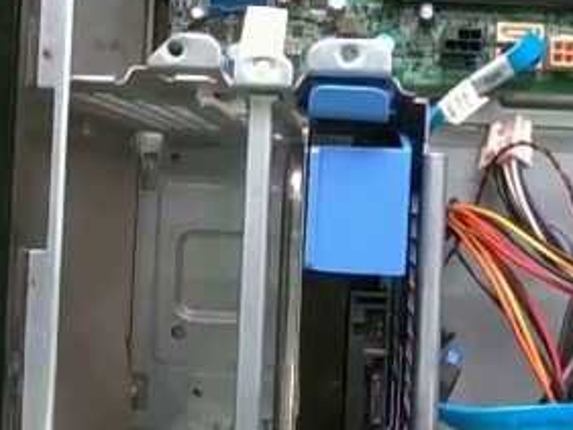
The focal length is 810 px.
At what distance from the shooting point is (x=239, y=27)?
1.002 ft

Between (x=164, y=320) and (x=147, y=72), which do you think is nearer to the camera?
(x=147, y=72)

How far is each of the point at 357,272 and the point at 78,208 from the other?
4.56 inches

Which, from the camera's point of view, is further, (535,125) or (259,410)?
(535,125)

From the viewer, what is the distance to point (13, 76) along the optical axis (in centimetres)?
15.5

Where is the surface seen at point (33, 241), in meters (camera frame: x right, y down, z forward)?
(-0.050, 0.005, 0.161)

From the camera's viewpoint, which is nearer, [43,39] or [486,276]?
[43,39]

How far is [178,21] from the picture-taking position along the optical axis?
309 mm

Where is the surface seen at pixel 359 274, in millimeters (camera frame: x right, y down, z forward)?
(16, 12, 171)

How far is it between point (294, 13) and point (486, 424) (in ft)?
0.553

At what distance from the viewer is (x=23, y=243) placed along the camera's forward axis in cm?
15.9

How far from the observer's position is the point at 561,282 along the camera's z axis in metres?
0.245

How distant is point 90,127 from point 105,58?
25mm

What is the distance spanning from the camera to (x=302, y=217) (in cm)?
17.0

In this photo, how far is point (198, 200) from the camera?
12.79 inches

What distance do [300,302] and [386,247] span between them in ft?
0.072

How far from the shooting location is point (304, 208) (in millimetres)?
168

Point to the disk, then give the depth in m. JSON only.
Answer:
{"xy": [349, 353], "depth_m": 0.172}
